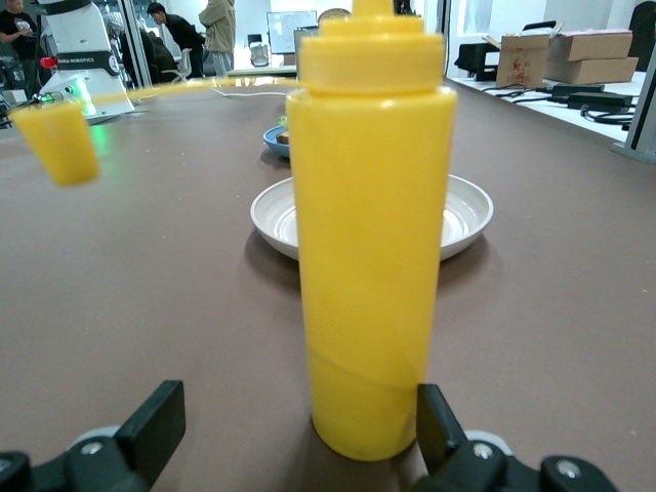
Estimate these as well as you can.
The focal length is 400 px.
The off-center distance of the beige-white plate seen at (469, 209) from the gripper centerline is 0.130 metres right.
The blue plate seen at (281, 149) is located 0.426 metres from the end effector's fingertips.
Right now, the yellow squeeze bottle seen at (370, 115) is 0.118 metres from the gripper tips.
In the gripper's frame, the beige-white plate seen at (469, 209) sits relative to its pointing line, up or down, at 0.072 metres up.
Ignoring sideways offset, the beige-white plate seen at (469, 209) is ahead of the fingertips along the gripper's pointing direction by 0.180 metres.
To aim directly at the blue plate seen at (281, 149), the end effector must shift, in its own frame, up.
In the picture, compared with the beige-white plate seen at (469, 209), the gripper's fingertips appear lower.
